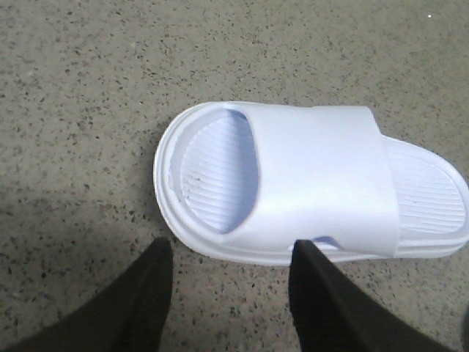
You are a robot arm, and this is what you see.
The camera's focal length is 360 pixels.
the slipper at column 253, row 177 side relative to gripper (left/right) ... right
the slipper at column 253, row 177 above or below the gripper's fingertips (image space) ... above
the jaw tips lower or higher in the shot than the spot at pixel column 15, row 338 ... higher
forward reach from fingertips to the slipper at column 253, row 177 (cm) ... 7.7
